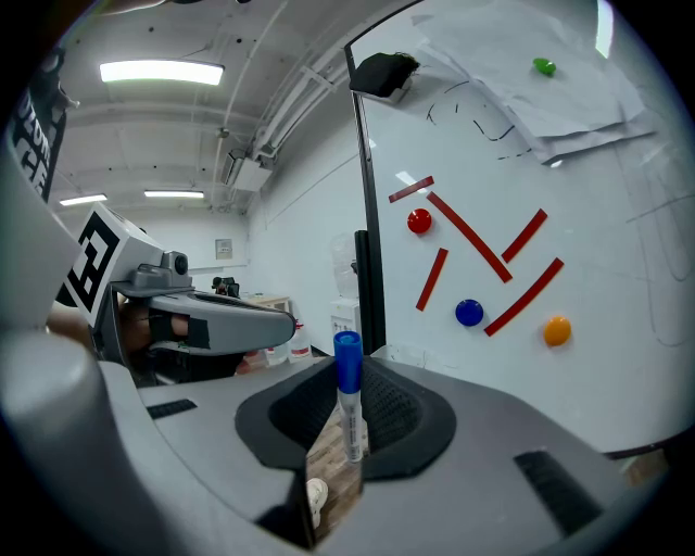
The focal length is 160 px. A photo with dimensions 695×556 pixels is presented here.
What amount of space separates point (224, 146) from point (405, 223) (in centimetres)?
338.5

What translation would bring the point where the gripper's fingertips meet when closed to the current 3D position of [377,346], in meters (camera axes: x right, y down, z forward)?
(0.051, 0.059, 0.139)

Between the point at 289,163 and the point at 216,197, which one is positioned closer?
the point at 289,163

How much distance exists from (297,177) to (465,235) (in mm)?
2568

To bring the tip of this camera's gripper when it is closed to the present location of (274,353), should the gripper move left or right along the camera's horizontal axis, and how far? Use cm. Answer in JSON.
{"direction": "left", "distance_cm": 90.1}

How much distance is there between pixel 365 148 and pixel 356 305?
1013mm

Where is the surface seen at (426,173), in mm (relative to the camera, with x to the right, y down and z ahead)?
(94, -127, 172)

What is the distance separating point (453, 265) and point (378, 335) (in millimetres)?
147

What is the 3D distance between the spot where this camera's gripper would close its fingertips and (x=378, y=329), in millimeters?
148

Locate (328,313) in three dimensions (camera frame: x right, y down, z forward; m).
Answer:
(-0.236, 0.421, 1.821)

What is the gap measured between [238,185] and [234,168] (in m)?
0.488

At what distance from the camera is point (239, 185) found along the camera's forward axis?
8.560 ft

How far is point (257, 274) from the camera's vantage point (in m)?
3.686

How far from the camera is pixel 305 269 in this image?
2.085 meters

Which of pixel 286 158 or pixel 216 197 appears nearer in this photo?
pixel 286 158

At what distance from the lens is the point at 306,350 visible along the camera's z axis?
1758 millimetres

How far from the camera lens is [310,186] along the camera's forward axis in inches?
74.69

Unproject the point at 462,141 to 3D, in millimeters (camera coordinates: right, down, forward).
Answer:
(129, -154, 134)

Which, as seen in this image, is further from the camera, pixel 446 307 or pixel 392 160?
pixel 392 160

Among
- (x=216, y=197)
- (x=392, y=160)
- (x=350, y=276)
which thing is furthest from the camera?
(x=216, y=197)

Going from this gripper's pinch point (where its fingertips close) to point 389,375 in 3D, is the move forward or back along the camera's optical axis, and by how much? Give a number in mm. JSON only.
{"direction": "back", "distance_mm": 30}

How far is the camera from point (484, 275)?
141mm

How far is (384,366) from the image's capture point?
0.088 metres

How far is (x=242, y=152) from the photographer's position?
79.36 inches

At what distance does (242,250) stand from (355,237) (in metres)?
4.750

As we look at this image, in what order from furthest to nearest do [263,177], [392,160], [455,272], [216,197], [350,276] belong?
[216,197] → [263,177] → [350,276] → [392,160] → [455,272]

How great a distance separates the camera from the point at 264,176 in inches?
99.63
